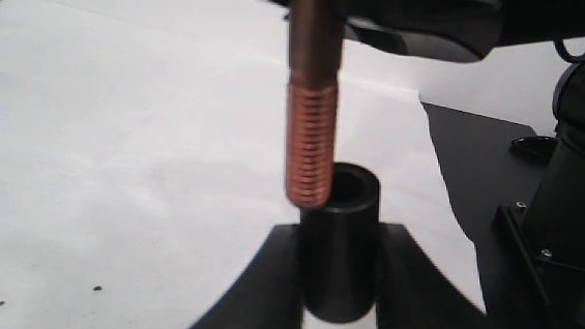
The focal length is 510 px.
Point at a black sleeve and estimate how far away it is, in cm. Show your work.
Pixel: (339, 235)
Edges: (339, 162), (339, 323)
Apparent size = 323 − 162 = 161 px
True size ≈ 3.5 cm
Depth = focal length × true size / apparent size = 510 × 3.5 / 161 = 11.1 cm
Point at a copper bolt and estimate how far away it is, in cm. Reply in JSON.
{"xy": [311, 79], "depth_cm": 8.5}
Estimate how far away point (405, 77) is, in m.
0.698
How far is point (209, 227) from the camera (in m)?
0.351
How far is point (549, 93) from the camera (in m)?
0.685
